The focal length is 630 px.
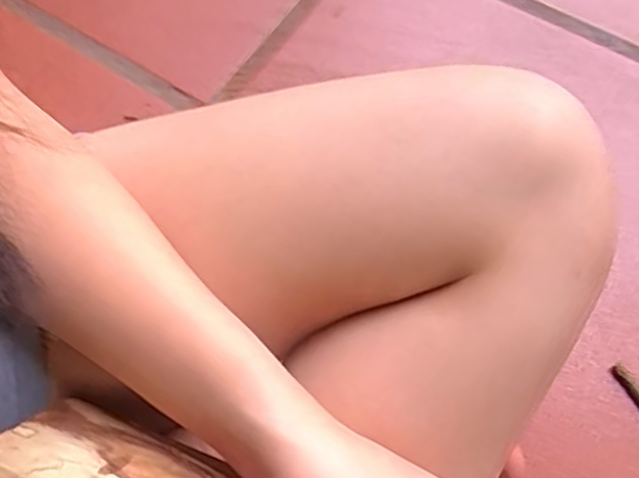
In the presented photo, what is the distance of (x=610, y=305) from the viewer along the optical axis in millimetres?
459

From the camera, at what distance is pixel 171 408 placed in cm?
27.7

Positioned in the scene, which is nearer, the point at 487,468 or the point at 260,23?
the point at 487,468

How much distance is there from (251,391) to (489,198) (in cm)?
13.2

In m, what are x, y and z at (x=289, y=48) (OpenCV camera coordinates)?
(-0.027, -0.172, 0.564)

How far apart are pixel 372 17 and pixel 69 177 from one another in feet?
1.201

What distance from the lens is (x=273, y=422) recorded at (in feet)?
0.816

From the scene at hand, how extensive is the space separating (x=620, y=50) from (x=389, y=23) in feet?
0.691

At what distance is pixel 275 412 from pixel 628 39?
504 millimetres

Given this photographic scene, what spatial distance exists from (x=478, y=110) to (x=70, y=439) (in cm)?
24.0

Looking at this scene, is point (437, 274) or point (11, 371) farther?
point (11, 371)

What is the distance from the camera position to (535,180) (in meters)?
0.278

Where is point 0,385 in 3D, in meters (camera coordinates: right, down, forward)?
(-0.162, 0.075, 0.321)

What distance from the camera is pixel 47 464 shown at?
10.41 inches

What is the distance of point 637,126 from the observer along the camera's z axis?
0.522 metres

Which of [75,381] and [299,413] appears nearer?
[299,413]

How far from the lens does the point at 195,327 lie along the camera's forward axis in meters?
0.263

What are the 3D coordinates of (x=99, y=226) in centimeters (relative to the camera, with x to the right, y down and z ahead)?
(-9.8, -0.6, 27.8)

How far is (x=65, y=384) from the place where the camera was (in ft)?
1.073

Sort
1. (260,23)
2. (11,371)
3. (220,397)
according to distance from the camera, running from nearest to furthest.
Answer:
(220,397), (11,371), (260,23)

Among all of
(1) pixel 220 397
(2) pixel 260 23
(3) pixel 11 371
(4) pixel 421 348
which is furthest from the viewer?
(2) pixel 260 23

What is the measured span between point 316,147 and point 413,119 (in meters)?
0.048

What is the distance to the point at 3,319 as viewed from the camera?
0.315 m
